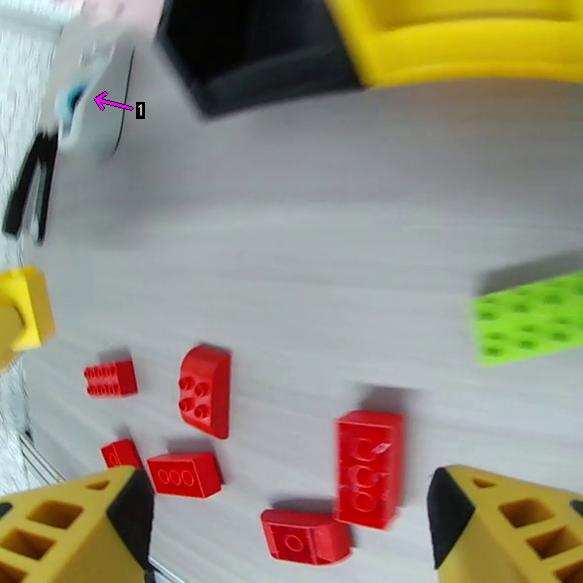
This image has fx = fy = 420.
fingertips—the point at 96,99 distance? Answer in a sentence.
It's 386 mm.

